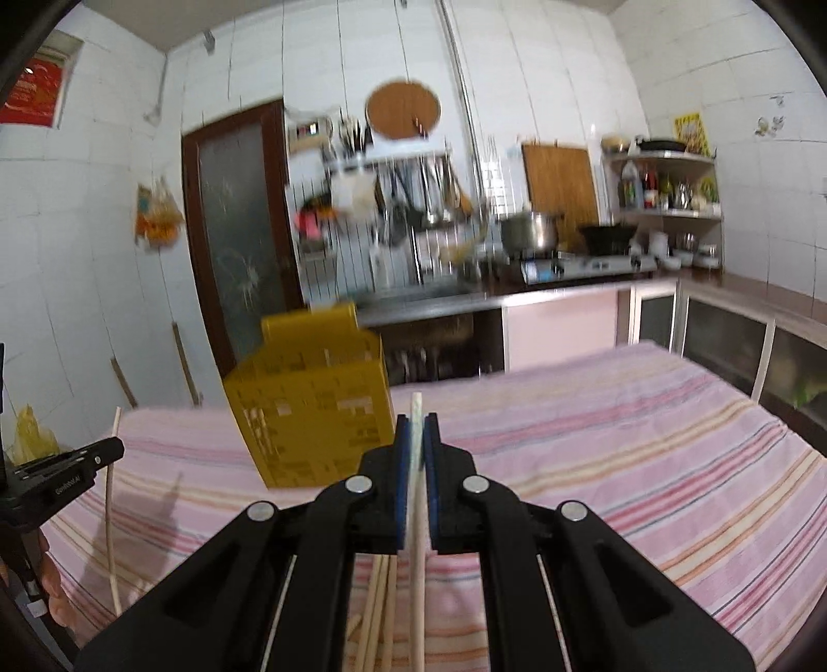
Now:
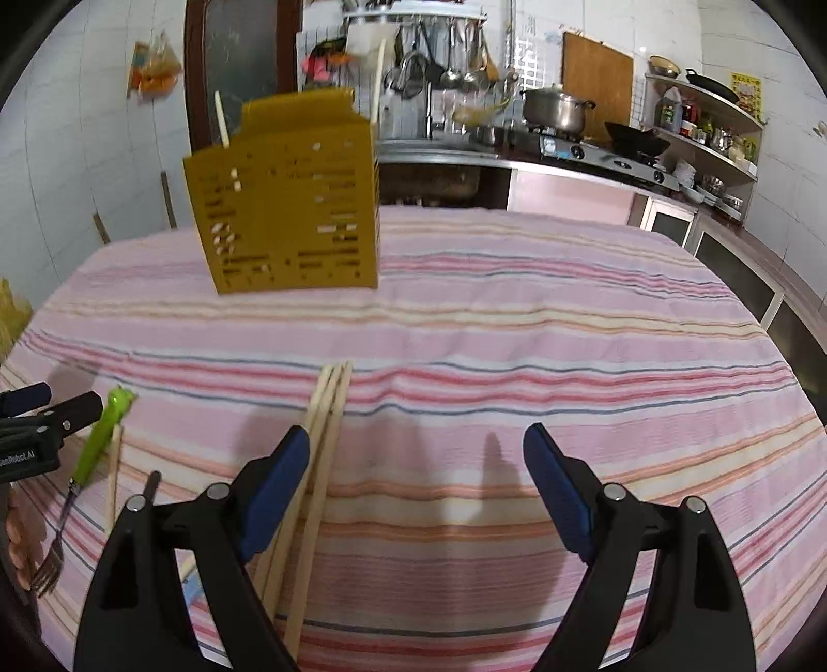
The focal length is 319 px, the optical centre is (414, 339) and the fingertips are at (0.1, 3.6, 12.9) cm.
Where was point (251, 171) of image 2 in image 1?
[286, 400]
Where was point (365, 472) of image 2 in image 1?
[416, 624]
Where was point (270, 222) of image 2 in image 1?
[307, 439]
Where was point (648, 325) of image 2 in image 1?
[632, 457]
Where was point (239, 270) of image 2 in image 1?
[285, 473]
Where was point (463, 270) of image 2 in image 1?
[471, 450]
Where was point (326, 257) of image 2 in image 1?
[358, 463]
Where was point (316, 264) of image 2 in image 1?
[350, 468]
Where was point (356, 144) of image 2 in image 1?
[370, 378]
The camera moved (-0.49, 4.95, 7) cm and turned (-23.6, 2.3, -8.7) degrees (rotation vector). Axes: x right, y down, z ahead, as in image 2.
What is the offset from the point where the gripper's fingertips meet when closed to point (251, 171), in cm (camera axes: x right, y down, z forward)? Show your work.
Same point in image 1: (286, 400)
Lens distortion: too large to triangulate
Depth ≈ 18.6 cm
Right of the camera ≈ -11.8 cm
Down from the camera ≈ -12.2 cm
From the fingertips = (right, down, depth) - fingertips = (-11.8, -12.2, 18.6) - (0.1, 3.6, 12.9) = (-11.9, -15.8, 5.7) cm
Would the fingertips close on that exact spot? no
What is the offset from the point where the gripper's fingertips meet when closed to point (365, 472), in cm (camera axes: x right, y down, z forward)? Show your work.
Same point in image 1: (416, 624)
Lens distortion: too large to triangulate
Depth ≈ 13.7 cm
Right of the camera ≈ -2.3 cm
Down from the camera ≈ 6.1 cm
From the fingertips = (right, down, depth) - fingertips = (-2.3, 6.1, 13.7) - (0.1, 3.6, 12.9) = (-2.4, 2.5, 0.8) cm
Would the fingertips close on that exact spot? no
